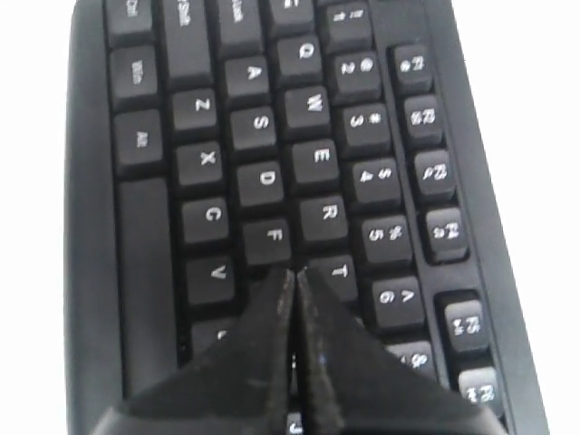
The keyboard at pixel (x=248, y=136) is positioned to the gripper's left.
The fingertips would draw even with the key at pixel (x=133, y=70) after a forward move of 6.1 cm.
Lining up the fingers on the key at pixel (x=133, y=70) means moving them 5.5 cm left and 6.1 cm up.
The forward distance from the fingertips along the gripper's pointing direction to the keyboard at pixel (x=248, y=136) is 4.6 cm.
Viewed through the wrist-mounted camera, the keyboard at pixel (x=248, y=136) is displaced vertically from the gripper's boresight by 4.1 cm up.
